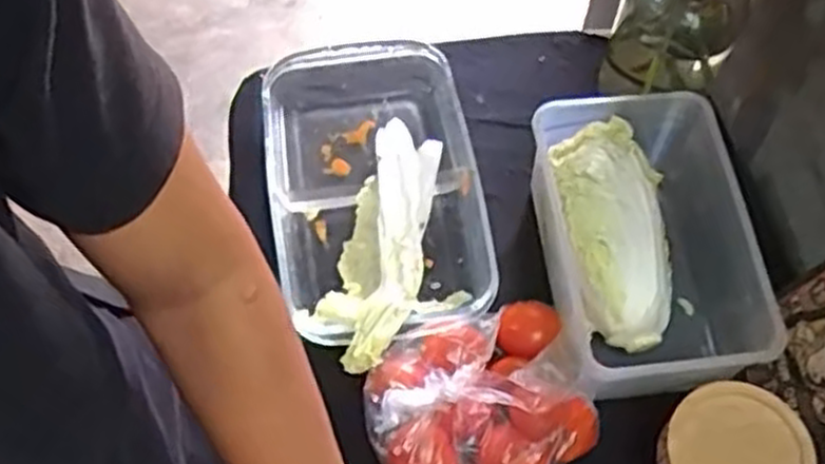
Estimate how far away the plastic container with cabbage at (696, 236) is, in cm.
69.7
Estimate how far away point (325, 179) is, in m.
0.714
